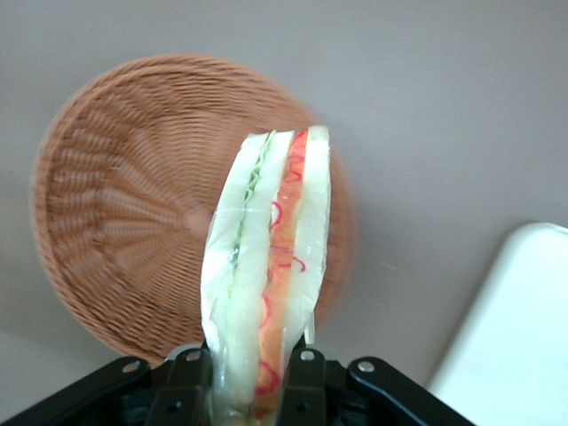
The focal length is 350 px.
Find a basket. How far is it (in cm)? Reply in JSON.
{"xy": [138, 151], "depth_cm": 32.5}
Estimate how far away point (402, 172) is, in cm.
32.5
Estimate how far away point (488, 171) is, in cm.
31.8
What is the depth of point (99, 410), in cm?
9.5
